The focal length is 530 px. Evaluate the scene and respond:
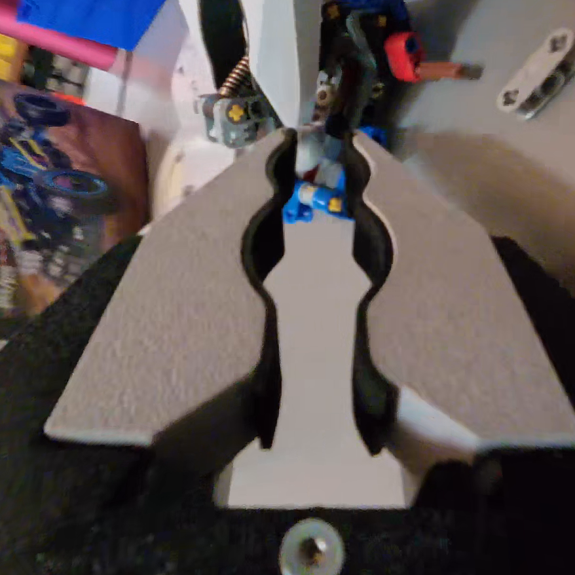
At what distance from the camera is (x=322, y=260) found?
0.633 ft

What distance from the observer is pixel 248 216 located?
10.1 cm

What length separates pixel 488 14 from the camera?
141 mm

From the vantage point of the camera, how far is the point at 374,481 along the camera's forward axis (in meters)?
0.158

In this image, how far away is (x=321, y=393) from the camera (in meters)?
0.183

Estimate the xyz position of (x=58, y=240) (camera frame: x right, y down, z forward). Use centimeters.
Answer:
(-12.8, -3.1, 30.5)

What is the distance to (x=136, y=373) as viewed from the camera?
76mm

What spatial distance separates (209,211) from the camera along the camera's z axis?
0.103 meters

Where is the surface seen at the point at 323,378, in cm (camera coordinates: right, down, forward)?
(1.3, 2.7, 18.3)

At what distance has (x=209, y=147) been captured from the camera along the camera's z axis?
0.894 ft

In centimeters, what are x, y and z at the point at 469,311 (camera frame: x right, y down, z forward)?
(2.8, 0.3, 8.2)

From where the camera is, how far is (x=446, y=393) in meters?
0.072
